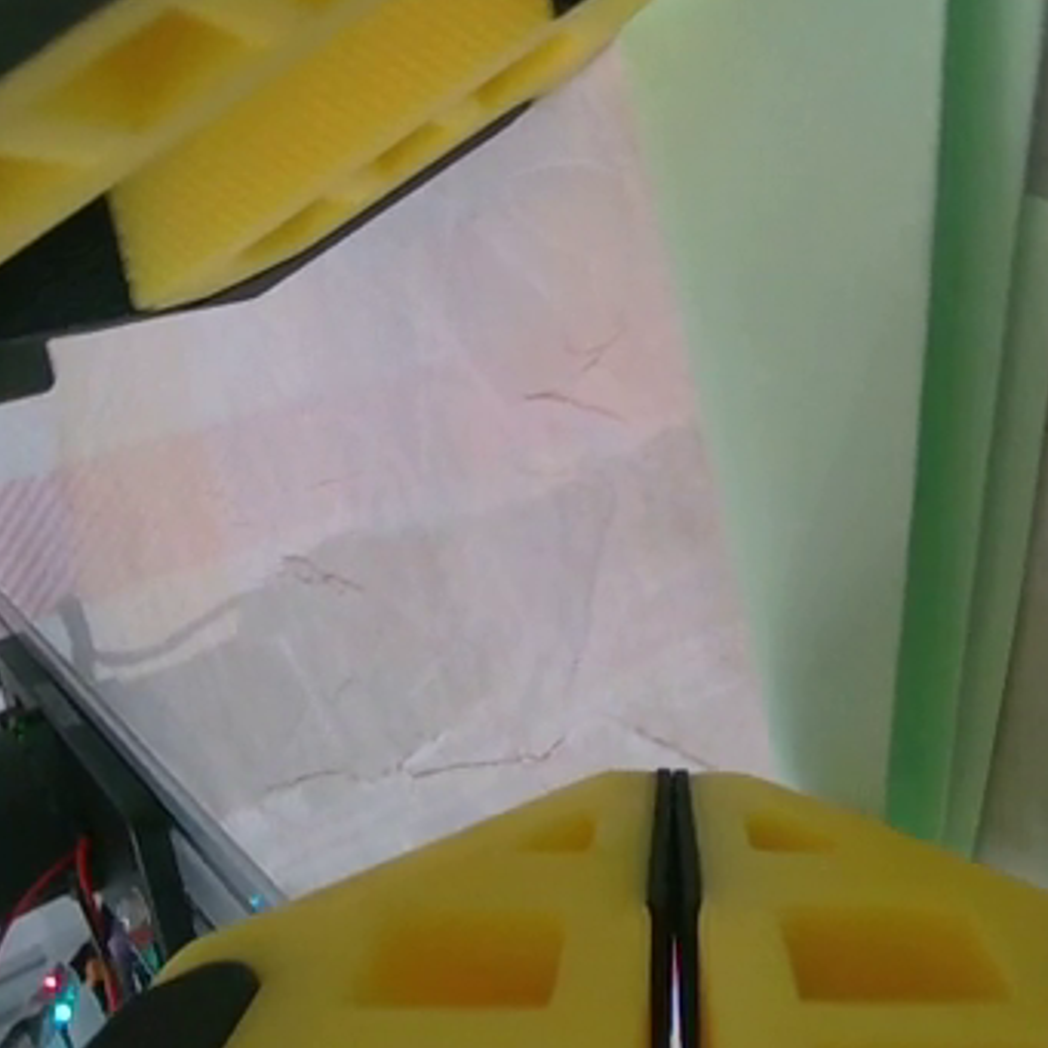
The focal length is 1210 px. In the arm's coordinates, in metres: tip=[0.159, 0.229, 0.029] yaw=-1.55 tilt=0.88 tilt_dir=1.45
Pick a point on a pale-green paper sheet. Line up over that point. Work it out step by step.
Pale-green paper sheet: at (837, 56)
Going straight down, the gripper lands at: (851, 726)
Gap right in the image ≈ -0.005 m
Gap up in the image ≈ 0.056 m
Image right, in the arm's axes = (cos(yaw), sin(yaw)) = (cos(-1.55), sin(-1.55)) = (0.021, -1.000)
Image up, in the arm's axes = (-sin(yaw), cos(yaw)) = (1.000, 0.021)
Move = gap right * image right + gap up * image up = -0.005 * (0.021, -1.000) + 0.056 * (1.000, 0.021) = (0.056, 0.006) m
Target = tip + move = (0.159, 0.229) + (0.056, 0.006) = (0.215, 0.235) m
Distance to move = sqrt(0.056^2 + 0.006^2) = 0.056 m
Lined up before moving (within 0.02 m)? 0.056 >= 0.02, so no
